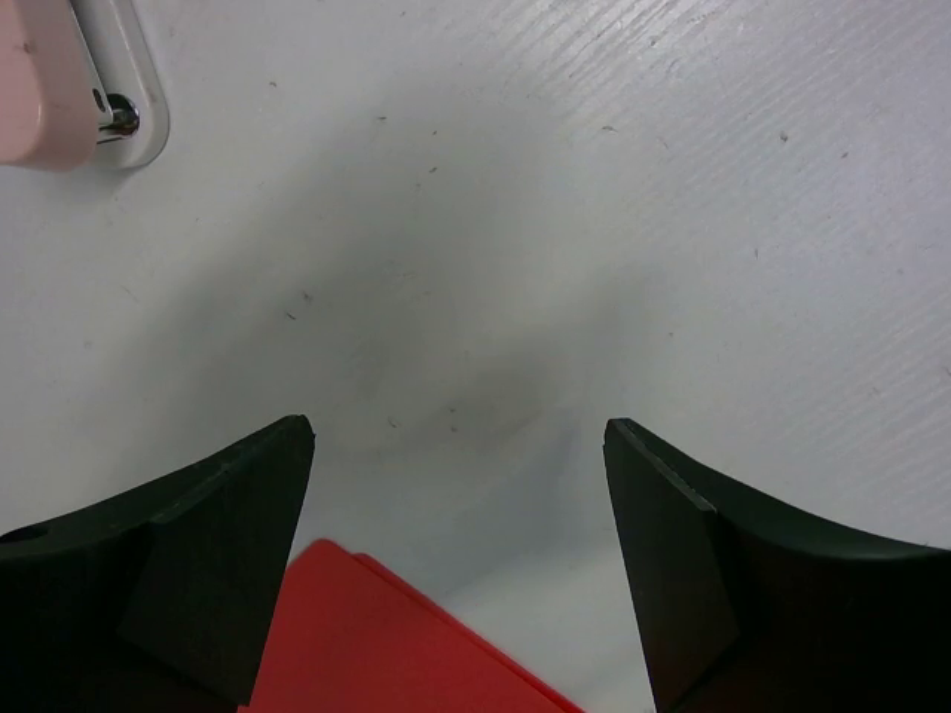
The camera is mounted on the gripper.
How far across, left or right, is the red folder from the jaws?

0.039 m left

